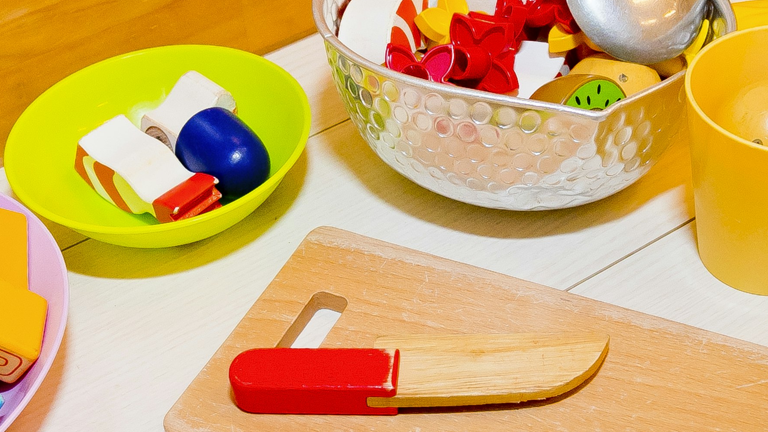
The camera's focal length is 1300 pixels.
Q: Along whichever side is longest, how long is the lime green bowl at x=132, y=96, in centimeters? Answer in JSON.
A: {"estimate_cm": 13.0}
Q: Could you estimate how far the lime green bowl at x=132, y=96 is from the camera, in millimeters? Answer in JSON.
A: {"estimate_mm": 577}
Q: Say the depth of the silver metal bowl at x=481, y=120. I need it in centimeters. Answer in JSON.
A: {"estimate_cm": 47.1}
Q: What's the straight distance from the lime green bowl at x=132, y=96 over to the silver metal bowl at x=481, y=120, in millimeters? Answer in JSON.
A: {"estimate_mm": 183}
